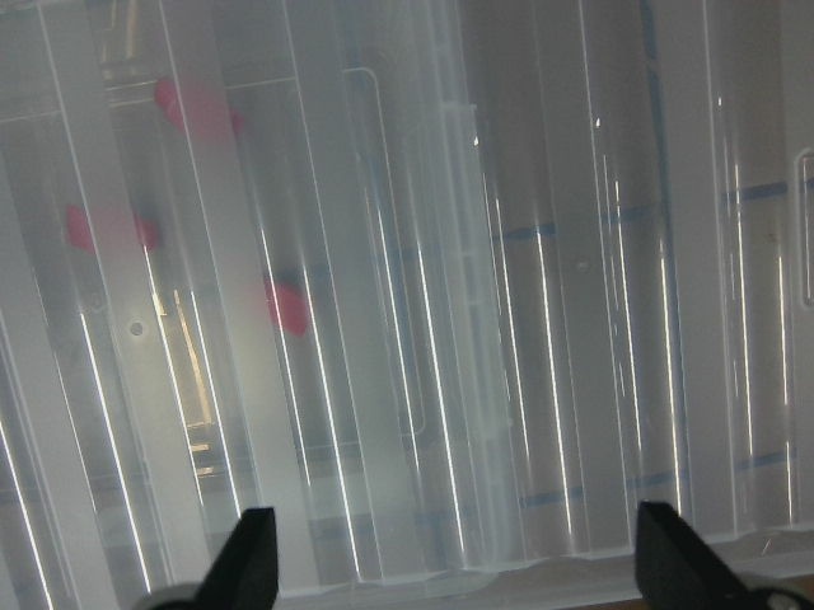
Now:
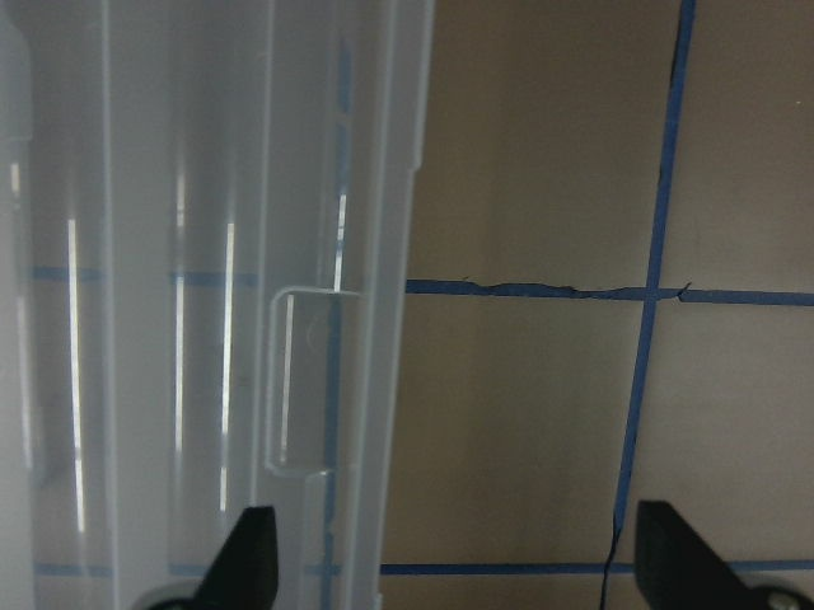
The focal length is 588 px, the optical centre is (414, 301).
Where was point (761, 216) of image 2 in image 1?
out of view
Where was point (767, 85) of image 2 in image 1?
out of view
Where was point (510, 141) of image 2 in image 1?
out of view
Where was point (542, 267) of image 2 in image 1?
out of view
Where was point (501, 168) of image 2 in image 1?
out of view
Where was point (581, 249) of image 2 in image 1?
out of view
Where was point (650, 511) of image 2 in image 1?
on the gripper
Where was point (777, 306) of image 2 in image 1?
out of view
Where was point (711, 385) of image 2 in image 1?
out of view
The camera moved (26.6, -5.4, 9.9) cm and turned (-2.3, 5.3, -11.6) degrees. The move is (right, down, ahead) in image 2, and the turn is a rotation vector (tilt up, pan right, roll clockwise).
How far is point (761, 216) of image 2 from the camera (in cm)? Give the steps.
In image 1: out of view, so can't triangulate
Estimated depth ≈ 42.3 cm
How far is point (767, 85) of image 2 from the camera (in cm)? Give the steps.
In image 1: out of view, so can't triangulate
Estimated depth ≈ 40.3 cm
